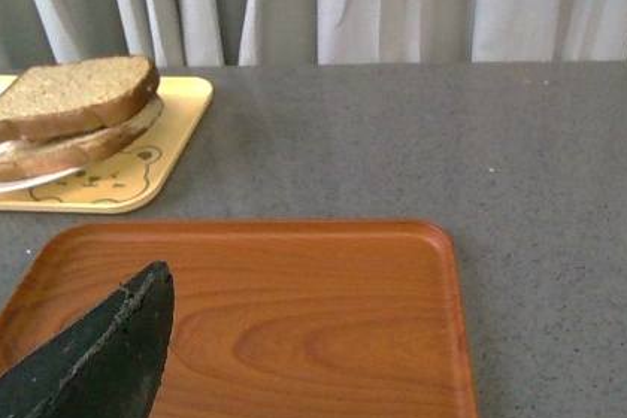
Prompt: vertical offset, wrist-cam image, gripper line to the brown wood-grain tray at column 318, row 379
In inches, please. Use a full sentence.
Response: Relative to where the jaws point in the wrist view, the brown wood-grain tray at column 318, row 379 is 9 inches down.

Prompt: how far till the fingertips are even with the brown wood-grain tray at column 318, row 379
In inches, please. Use a full sentence.
Response: The forward offset of the brown wood-grain tray at column 318, row 379 from the gripper's fingertips along the approach axis is 6 inches.

Prompt: Which way is the brown wood-grain tray at column 318, row 379, left or right of the gripper jaws? Use a full sentence.
Response: In the photo, the brown wood-grain tray at column 318, row 379 is found to the left of the gripper.

